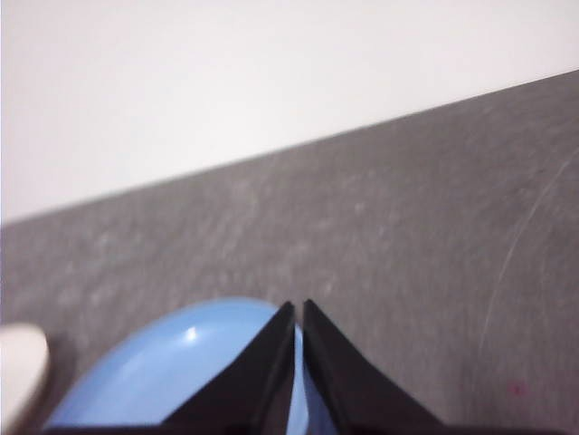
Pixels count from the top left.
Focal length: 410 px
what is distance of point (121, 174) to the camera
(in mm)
Approximately 808 mm
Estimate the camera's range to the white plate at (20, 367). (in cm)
Approximately 39.0 cm
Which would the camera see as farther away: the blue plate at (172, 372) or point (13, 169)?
Point (13, 169)
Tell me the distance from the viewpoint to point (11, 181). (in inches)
Approximately 33.4 in
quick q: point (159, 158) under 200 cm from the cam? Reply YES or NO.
YES
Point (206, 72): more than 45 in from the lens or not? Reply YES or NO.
NO
